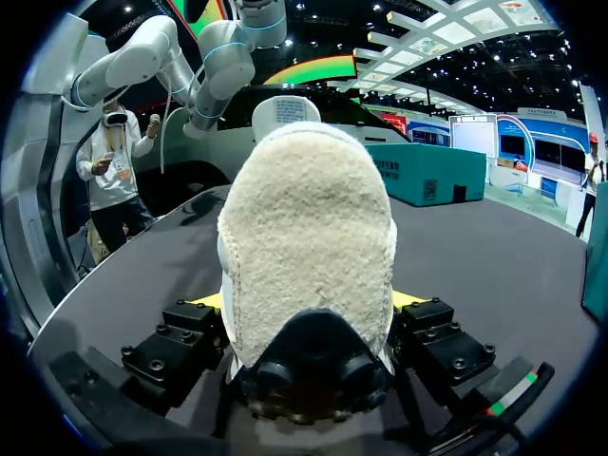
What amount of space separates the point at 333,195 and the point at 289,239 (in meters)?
0.020

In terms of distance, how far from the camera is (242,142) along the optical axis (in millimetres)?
2373

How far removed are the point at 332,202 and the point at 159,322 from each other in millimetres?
176

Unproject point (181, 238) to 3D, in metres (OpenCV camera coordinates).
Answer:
(-0.220, 0.036, 0.302)

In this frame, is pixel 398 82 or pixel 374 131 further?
pixel 398 82

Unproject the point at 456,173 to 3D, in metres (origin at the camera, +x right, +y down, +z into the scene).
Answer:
(0.364, -0.110, 0.387)

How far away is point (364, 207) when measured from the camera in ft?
0.216

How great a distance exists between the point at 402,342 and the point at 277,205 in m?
0.077

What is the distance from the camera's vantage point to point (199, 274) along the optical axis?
20.1cm

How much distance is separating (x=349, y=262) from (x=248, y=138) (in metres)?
2.644

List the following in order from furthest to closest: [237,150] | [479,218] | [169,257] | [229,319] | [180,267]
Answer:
[237,150] → [479,218] → [169,257] → [180,267] → [229,319]

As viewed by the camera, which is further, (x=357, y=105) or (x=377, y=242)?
(x=357, y=105)

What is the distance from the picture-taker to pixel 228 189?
0.772 metres

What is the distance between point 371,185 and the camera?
0.067 meters

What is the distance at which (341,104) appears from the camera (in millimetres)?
2463

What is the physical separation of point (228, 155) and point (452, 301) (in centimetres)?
270.7

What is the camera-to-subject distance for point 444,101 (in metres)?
5.455

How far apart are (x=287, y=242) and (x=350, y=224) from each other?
0.069ft

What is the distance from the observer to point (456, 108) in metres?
5.563

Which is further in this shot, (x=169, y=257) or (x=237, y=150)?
(x=237, y=150)

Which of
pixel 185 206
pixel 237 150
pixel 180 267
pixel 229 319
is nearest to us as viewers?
pixel 229 319

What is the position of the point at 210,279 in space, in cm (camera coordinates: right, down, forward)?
(-10.5, 6.6, 19.1)

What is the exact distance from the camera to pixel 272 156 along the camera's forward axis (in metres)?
0.064
